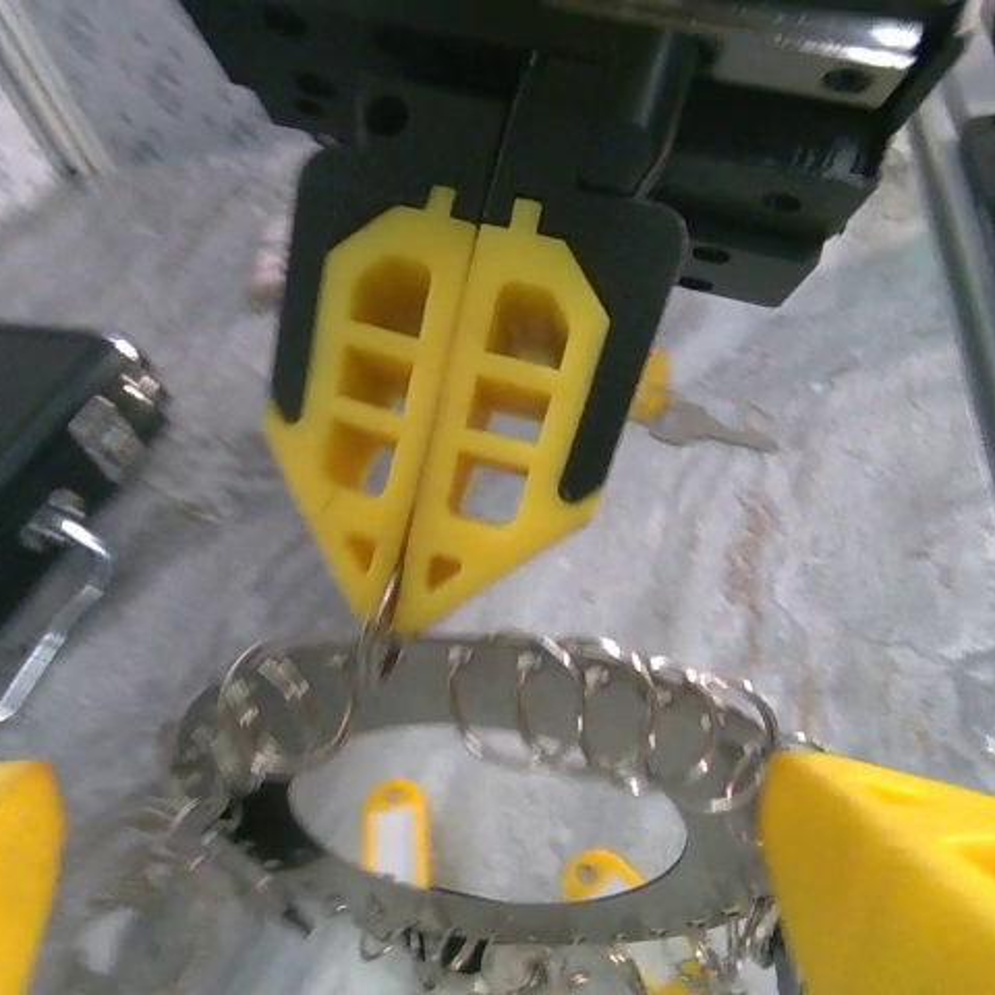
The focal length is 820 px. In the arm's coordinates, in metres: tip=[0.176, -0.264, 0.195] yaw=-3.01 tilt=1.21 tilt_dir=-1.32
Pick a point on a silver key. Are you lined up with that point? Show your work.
Silver key: at (685, 423)
Spot straight below the gripper: below the image
Offset right in the image ≈ 0.073 m
Offset up in the image ≈ 0.230 m
Image right, in the arm's axes = (cos(yaw), sin(yaw)) = (cos(-3.01), sin(-3.01)) = (-0.991, -0.131)
Image up, in the arm's axes = (-sin(yaw), cos(yaw)) = (0.131, -0.991)
Move = offset right × image right + offset up × image up = 0.073 × (-0.991, -0.131) + 0.230 × (0.131, -0.991) = (-0.042, -0.237) m
New position = tip + move = (0.176, -0.264) + (-0.042, -0.237) = (0.134, -0.501) m
Length of the move = √((-0.042)² + (-0.237)²) = 0.241 m
Lined up (within 0.02 m)? 0.241 ≥ 0.02, so no
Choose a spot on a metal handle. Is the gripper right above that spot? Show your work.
Metal handle: at (59, 523)
Spot straight below the gripper: below the image
Offset right in the image ≈ -0.221 m
Offset up in the image ≈ 0.219 m
Image right, in the arm's axes = (cos(yaw), sin(yaw)) = (cos(-3.01), sin(-3.01)) = (-0.991, -0.131)
Image up, in the arm's axes = (-sin(yaw), cos(yaw)) = (0.131, -0.991)
Move = offset right × image right + offset up × image up = -0.221 × (-0.991, -0.131) + 0.219 × (0.131, -0.991) = (0.248, -0.188) m
New position = tip + move = (0.176, -0.264) + (0.248, -0.188) = (0.424, -0.452) m
Length of the move = √(0.248² + (-0.188)²) = 0.311 m
Lined up (within 0.02 m)? 0.311 ≥ 0.02, so no
